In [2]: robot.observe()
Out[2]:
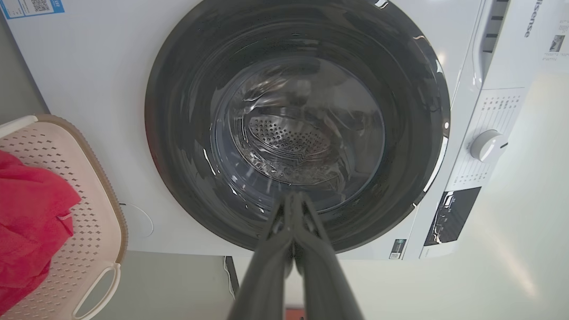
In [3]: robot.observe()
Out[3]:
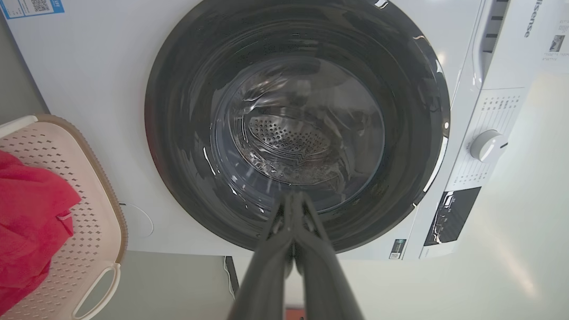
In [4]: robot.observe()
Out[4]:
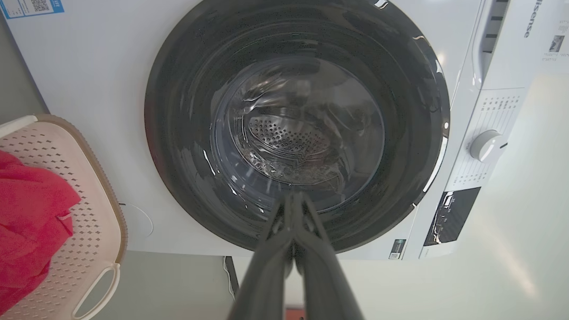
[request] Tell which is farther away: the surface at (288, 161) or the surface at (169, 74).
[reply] The surface at (288, 161)
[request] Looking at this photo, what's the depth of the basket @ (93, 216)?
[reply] Approximately 488 mm
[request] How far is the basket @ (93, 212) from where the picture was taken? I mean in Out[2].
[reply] Approximately 486 mm
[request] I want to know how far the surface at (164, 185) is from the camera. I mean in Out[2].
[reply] Approximately 539 mm
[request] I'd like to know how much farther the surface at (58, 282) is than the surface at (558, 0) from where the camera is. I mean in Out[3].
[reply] Approximately 125 mm
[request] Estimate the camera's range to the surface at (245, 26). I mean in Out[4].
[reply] Approximately 359 mm
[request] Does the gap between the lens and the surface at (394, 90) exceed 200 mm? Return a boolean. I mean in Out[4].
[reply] True
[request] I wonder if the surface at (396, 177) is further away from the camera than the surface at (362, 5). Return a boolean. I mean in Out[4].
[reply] True
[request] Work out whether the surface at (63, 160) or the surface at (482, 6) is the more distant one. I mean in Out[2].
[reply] The surface at (63, 160)
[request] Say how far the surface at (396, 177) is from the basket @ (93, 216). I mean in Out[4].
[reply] Approximately 561 mm
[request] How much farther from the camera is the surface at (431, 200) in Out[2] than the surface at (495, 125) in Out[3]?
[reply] 82 mm
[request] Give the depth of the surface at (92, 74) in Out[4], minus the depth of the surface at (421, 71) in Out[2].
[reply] 84 mm
